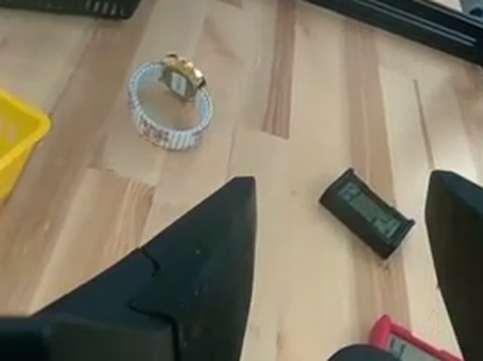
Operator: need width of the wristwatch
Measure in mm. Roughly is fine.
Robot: 57 mm.
